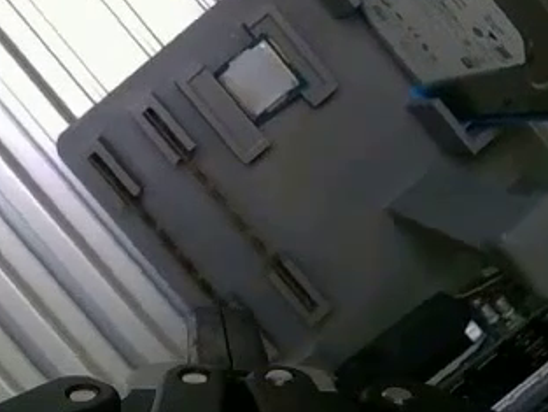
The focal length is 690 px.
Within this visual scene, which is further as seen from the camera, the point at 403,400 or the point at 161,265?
the point at 161,265

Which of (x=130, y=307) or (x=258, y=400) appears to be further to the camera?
(x=130, y=307)

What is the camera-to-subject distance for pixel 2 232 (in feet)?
1.192

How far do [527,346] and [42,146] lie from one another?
0.898 ft

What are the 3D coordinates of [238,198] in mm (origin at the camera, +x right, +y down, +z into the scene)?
(-19, -4, 373)

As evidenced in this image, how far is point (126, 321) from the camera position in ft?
1.251

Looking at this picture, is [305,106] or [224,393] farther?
[305,106]

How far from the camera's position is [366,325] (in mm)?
394

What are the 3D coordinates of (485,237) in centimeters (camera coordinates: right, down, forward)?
(7.7, 1.1, 27.1)

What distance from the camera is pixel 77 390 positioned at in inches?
4.37

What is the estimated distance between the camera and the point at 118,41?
35.9 cm

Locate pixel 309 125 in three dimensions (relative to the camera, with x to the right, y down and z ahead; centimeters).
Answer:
(1.8, -4.3, 37.4)

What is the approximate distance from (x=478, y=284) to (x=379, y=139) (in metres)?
0.088

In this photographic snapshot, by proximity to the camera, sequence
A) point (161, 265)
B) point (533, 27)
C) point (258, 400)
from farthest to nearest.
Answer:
point (161, 265) > point (533, 27) > point (258, 400)

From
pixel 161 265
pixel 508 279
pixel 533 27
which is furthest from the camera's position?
pixel 161 265

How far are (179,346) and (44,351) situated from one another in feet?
0.244

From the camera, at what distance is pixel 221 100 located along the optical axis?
14.05 inches

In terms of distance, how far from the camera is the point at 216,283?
37.6 cm

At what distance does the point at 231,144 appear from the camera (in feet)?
1.183

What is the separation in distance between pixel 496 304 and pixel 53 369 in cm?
22.5

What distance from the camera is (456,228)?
11.96 inches

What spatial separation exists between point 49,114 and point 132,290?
0.106m

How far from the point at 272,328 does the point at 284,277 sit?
0.032 metres
